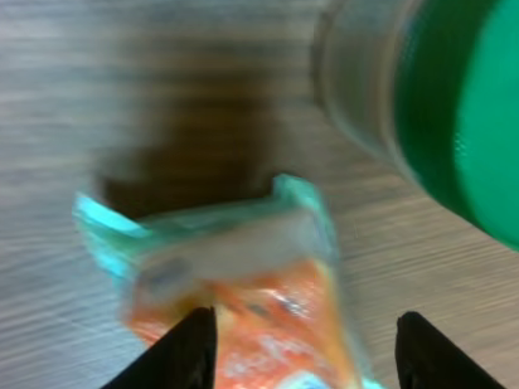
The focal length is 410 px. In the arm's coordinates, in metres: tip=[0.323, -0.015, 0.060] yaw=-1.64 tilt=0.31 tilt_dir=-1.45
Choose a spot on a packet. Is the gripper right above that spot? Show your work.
Packet: at (239, 258)
Spot straight below the gripper: (298, 306)
Gap right in the picture ≈ -0.013 m
Gap up in the picture ≈ 0.011 m
Picture right, in the arm's axes = (cos(yaw), sin(yaw)) = (cos(-1.64), sin(-1.64)) = (-0.069, -0.998)
Picture up, in the arm's axes = (-sin(yaw), cos(yaw)) = (0.998, -0.069)
Move = gap right × picture right + gap up × picture up = -0.013 × (-0.069, -0.998) + 0.011 × (0.998, -0.069) = (0.012, 0.012) m
Goal = tip + move = (0.323, -0.015) + (0.012, 0.012) = (0.335, -0.003) m
Length of the move = √(0.012² + 0.012²) = 0.017 m
Lined up (within 0.02 m)? 0.017 < 0.02, so yes
